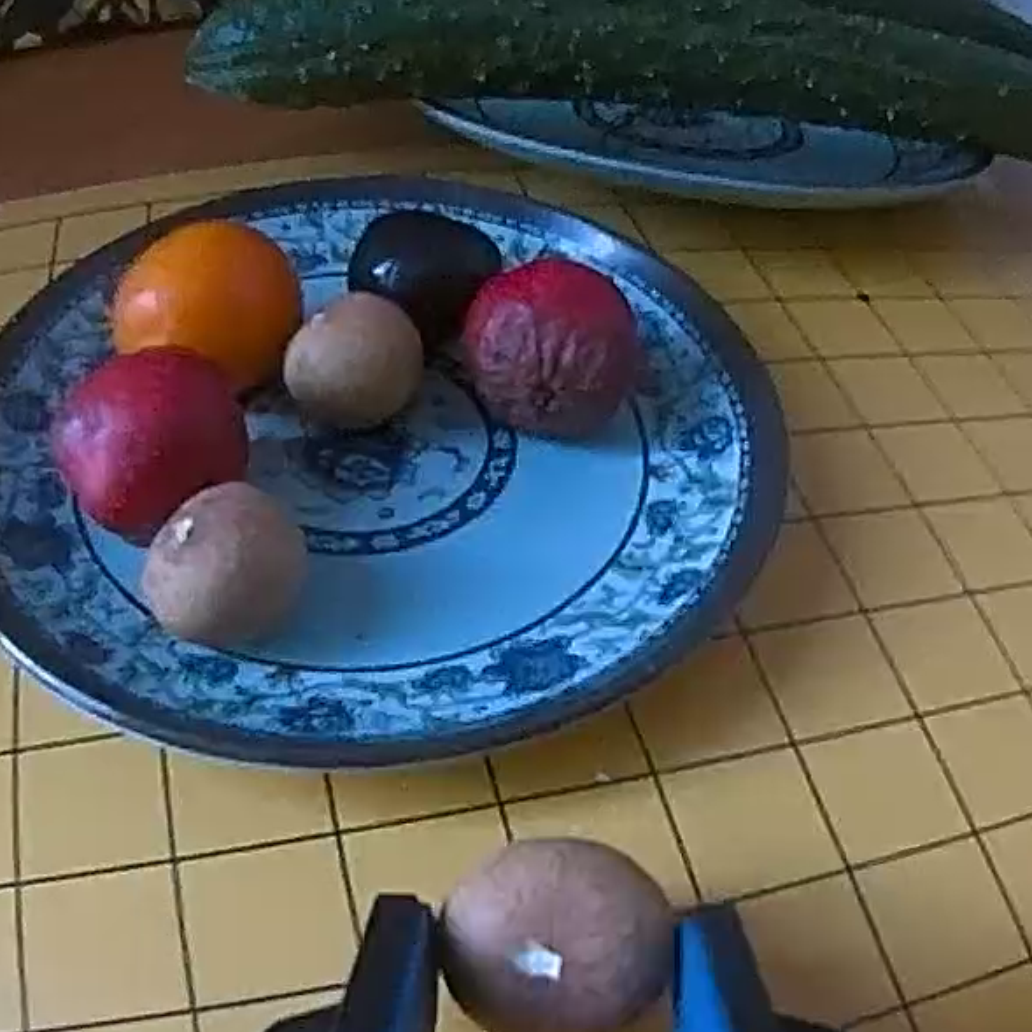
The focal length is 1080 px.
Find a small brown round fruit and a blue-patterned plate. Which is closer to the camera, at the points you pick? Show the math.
Small brown round fruit: at (554, 933), depth ~ 11.4 cm
Blue-patterned plate: at (496, 577), depth ~ 17.5 cm
Depths: 11.4 < 17.5
Closer to the camera: small brown round fruit
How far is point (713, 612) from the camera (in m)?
0.159
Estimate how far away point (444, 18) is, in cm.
21.3
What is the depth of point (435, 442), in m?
0.192
